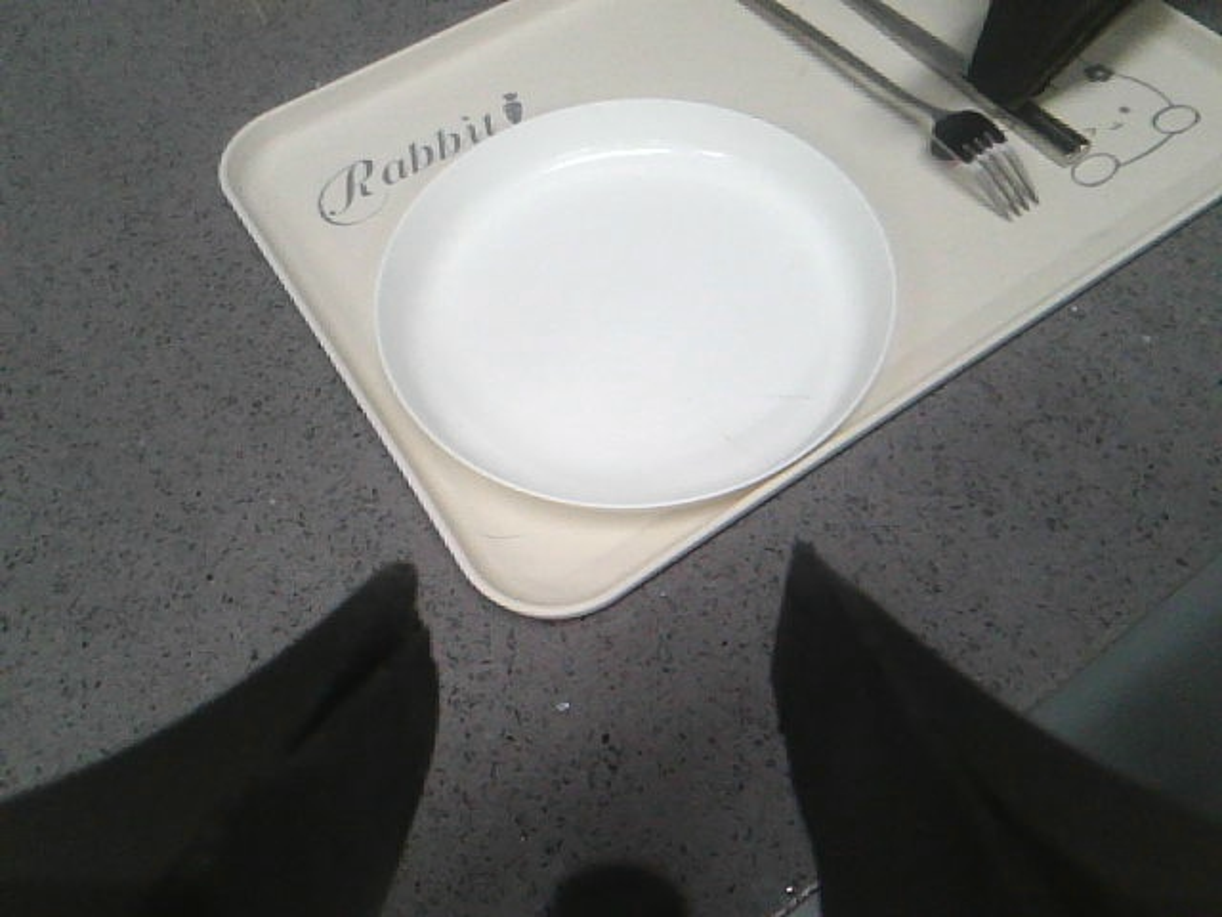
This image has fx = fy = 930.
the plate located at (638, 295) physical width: 18.3 centimeters
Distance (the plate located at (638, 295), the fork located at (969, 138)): 14.4 centimeters
